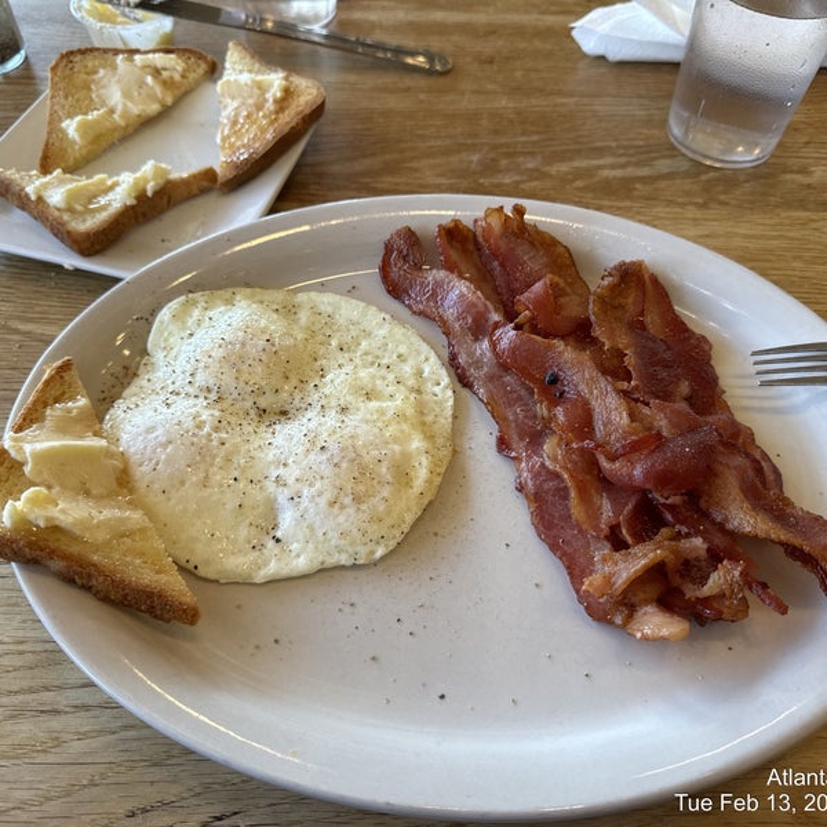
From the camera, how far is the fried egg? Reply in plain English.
I'd estimate 44.8 cm.

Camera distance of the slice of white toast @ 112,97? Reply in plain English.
Approximately 57.9 cm.

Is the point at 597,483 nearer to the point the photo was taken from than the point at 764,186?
yes

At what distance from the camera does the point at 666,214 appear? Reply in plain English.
Maybe 54.9 cm.

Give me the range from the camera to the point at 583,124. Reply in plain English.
The camera is 60.0 cm from the point at 583,124.

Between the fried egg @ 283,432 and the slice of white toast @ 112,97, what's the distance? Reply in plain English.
Estimated: 24.3 cm.

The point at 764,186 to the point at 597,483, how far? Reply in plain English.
I'd say 22.5 cm.

